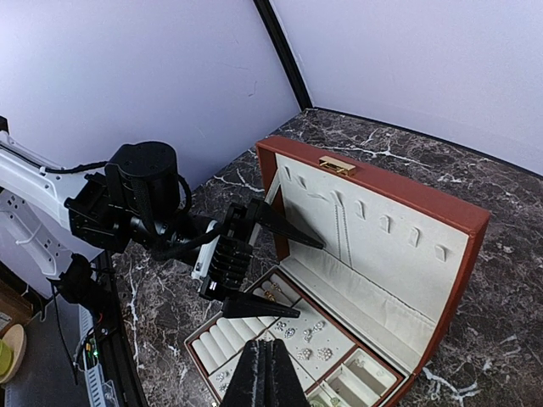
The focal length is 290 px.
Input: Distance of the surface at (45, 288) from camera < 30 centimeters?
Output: No.
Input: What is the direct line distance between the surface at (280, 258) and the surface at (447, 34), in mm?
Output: 463 millimeters.
